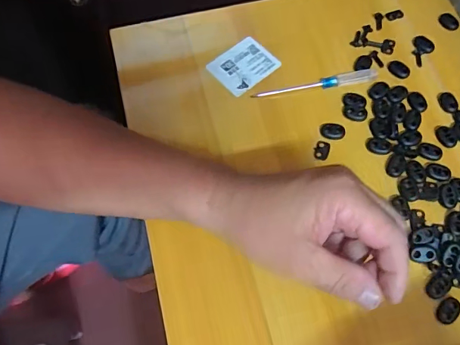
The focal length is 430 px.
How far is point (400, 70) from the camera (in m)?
0.417
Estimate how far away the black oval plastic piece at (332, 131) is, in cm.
38.9
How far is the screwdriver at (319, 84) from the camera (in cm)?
40.5
